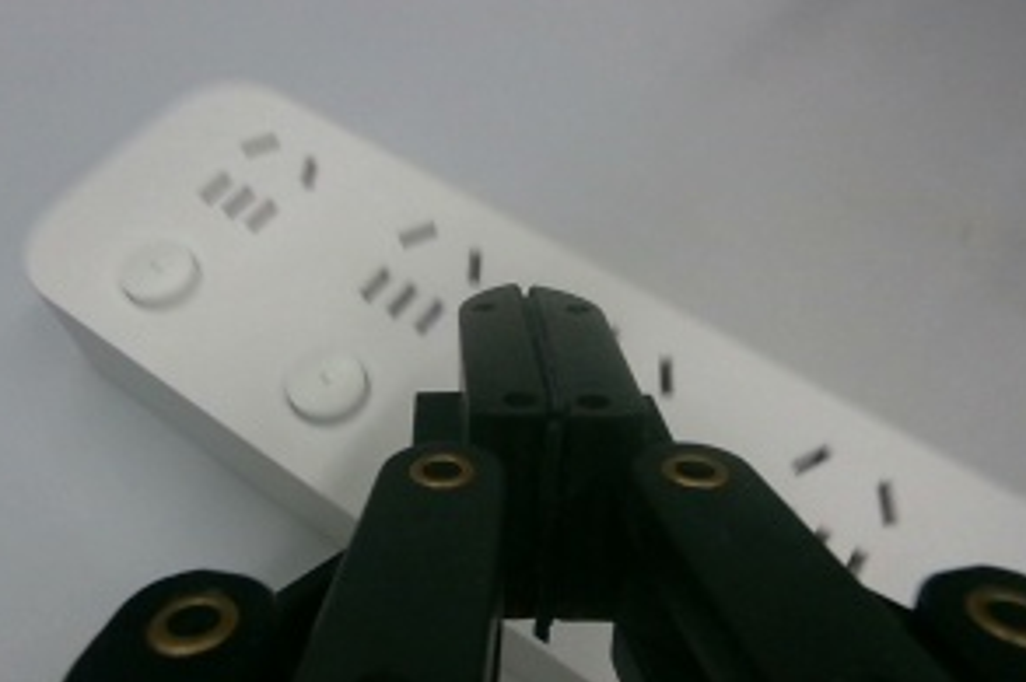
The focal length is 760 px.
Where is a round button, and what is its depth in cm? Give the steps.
Pixel: (327, 389)
Edges: (293, 403), (365, 374)
Apparent size = sqrt((365 - 293)**2 + (403 - 374)**2) = 78 px
Physical size ~ 1.4 cm
Depth = focal length * physical size / apparent size = 760 * 1.4 / 78 = 13.6 cm
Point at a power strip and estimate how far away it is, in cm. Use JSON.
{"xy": [239, 246], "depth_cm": 15.1}
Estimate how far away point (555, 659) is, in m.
0.10
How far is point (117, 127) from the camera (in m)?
0.21
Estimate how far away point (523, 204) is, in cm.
19.6
